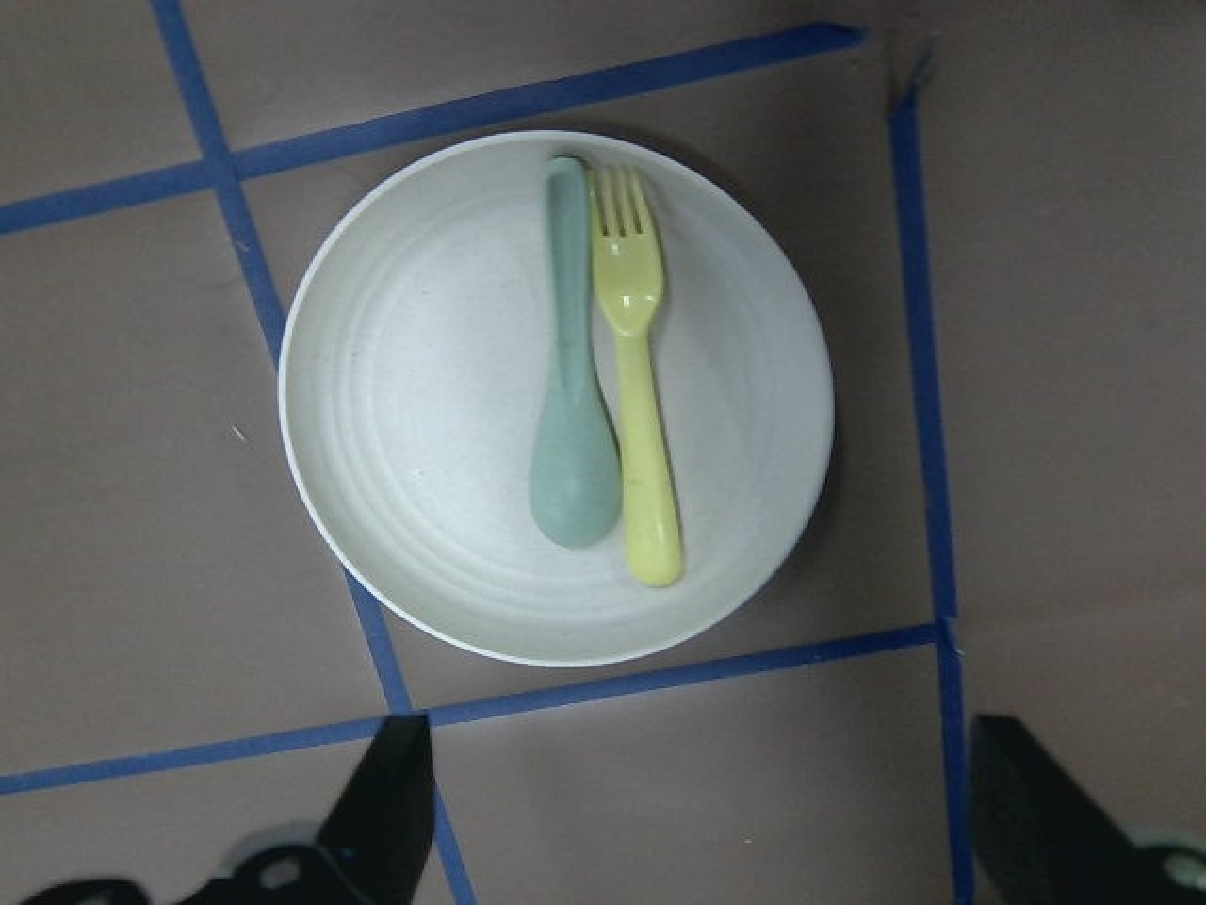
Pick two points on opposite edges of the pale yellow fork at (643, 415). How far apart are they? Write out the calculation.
Actual span ≈ 15.9 cm
Edges: (616, 169), (662, 585)
Span in the image = √((662 - 616)² + (585 - 169)²) = 419 px
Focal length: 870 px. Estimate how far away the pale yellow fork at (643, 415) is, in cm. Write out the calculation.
Depth = focal length · actual span / span in the image = 870 · 15.9 / 419 = 33.0 cm
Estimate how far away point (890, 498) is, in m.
0.345
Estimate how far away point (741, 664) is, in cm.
37.0
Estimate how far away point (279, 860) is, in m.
0.103
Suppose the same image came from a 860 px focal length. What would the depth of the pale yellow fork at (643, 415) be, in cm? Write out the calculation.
Depth = focal length · actual span / span in the image = 860 · 15.9 / 419 = 32.6 cm
